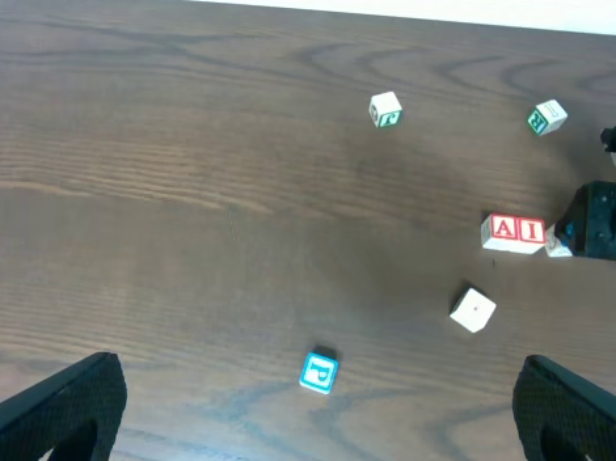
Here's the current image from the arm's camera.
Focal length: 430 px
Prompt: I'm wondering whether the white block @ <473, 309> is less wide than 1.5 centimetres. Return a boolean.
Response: False

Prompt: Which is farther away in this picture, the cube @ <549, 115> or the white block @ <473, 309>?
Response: The cube, by depth.

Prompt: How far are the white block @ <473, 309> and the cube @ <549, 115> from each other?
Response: I get 27.9 centimetres.

